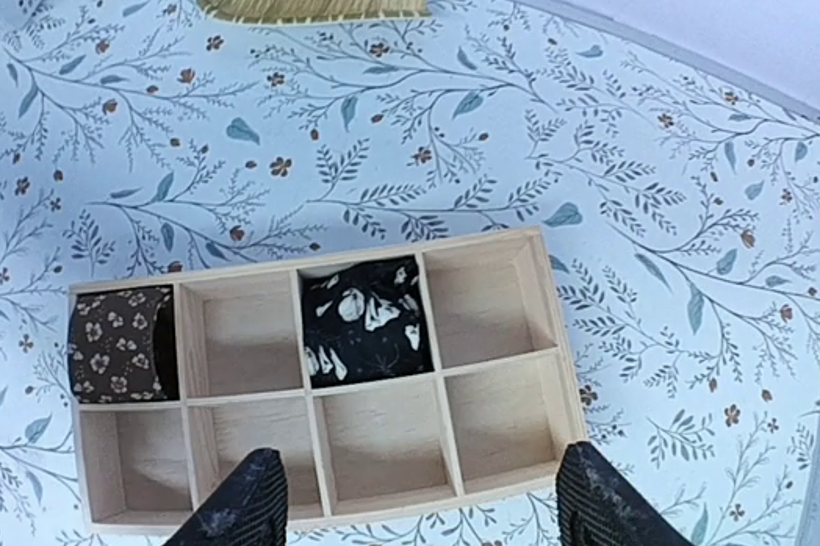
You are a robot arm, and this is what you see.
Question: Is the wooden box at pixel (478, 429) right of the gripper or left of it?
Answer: right

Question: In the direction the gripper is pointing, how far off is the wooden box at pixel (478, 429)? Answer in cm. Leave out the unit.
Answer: 16.9

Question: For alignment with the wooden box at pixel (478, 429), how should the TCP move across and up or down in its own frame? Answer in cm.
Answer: right 4.0, down 19.2

